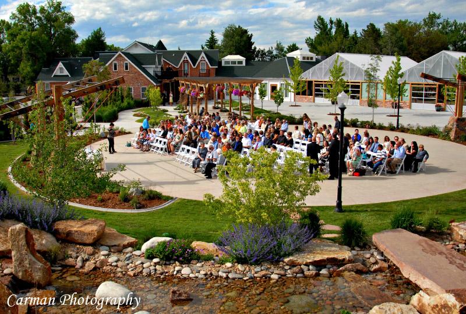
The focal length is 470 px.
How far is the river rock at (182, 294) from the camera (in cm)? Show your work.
Edge pixels: (169, 299), (192, 298)
Actual size: about 38.8 cm
Apparent size = sqrt((192 - 169)^2 + (299 - 298)^2) = 23 px
Distance = focal length * actual size / apparent size = 470 * 38.8 / 23 = 792.9 cm
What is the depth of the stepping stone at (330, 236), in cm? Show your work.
Edge pixels: (321, 236), (339, 236)
Actual size: about 41.0 cm
Apparent size = 339 - 321 = 18 px
Distance = focal length * actual size / apparent size = 470 * 41.0 / 18 = 1070.6 cm
